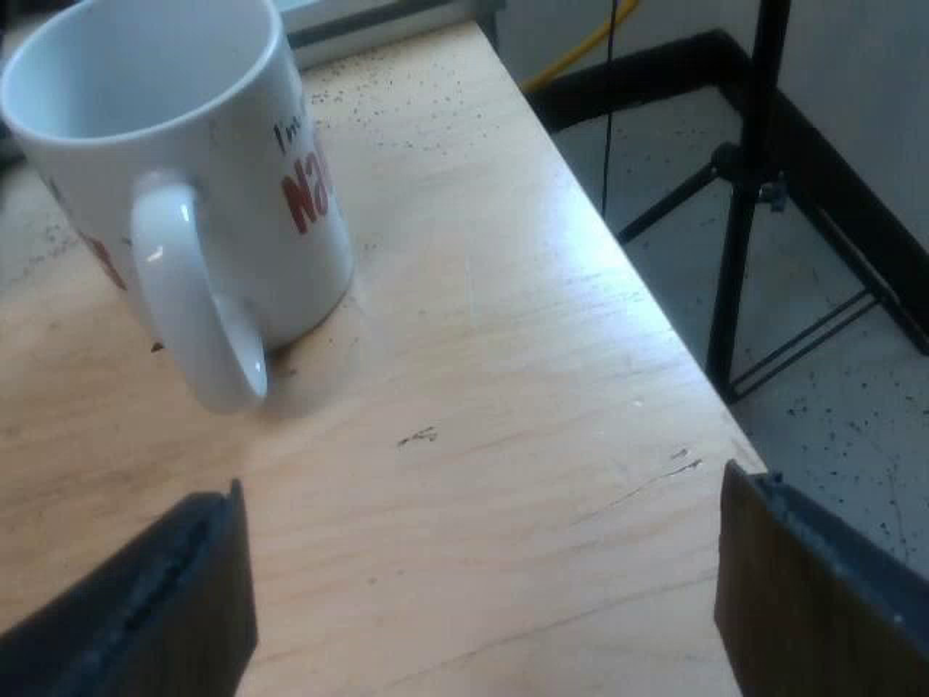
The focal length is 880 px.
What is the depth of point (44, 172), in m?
0.241
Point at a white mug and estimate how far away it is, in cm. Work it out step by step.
Position in the image: (227, 192)
Opposite edges: (92, 251), (306, 111)
Span in pixels = sqrt((306 - 92)**2 + (251 - 111)**2) = 256 px
True span ~ 7.5 cm
Distance from the camera = focal length * true span / span in pixels = 880 * 7.5 / 256 = 25.8 cm
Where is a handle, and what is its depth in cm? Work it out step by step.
Position in the image: (205, 327)
Opposite edges: (143, 191), (242, 409)
Span in pixels = sqrt((242 - 143)**2 + (409 - 191)**2) = 239 px
True span ~ 6.3 cm
Distance from the camera = focal length * true span / span in pixels = 880 * 6.3 / 239 = 23.2 cm
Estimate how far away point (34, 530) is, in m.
0.266
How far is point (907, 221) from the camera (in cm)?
114.2
